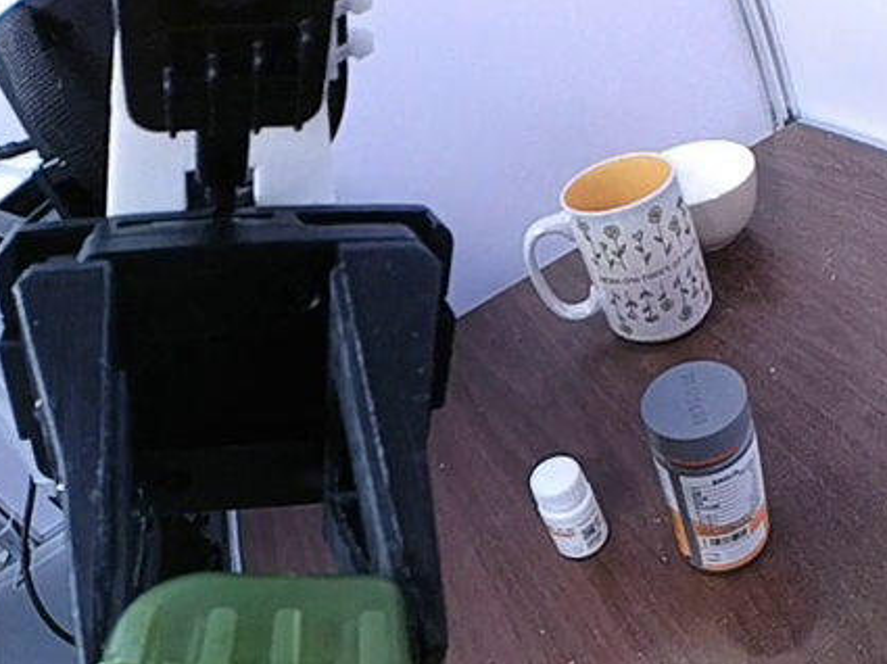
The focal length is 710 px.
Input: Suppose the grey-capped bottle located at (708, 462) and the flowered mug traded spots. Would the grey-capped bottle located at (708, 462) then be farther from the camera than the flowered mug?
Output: Yes
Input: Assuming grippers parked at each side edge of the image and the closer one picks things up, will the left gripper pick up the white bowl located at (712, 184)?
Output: No
